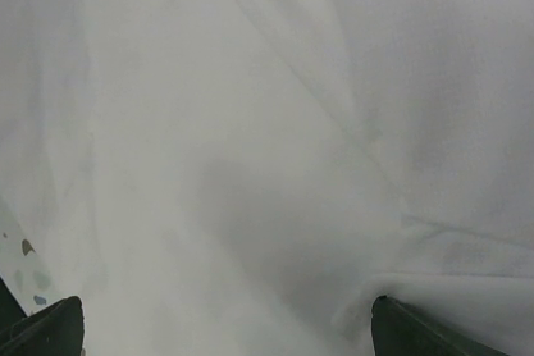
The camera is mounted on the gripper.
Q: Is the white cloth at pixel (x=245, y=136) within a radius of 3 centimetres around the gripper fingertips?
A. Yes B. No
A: B
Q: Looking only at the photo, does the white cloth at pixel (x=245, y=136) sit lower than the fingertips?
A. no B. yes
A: A
